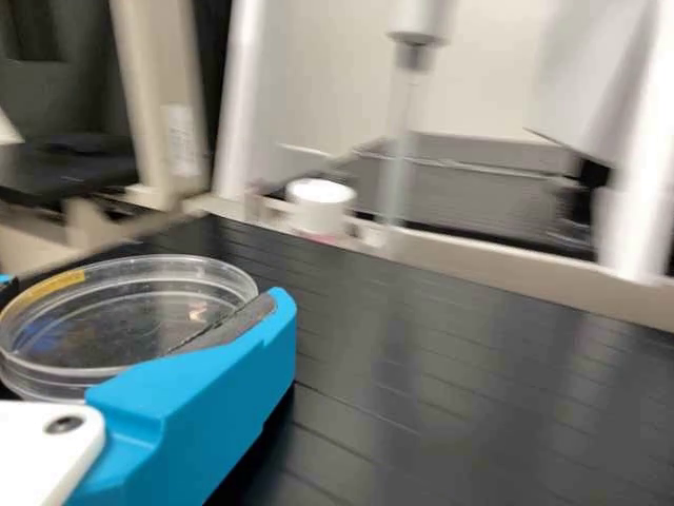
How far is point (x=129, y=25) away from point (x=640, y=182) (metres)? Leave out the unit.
0.350
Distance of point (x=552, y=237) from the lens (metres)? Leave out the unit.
0.352
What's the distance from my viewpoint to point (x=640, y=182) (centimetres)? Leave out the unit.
25.3
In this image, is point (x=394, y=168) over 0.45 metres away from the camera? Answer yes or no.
no
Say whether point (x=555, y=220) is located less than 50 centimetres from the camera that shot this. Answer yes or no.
yes
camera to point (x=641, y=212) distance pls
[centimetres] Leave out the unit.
25.2
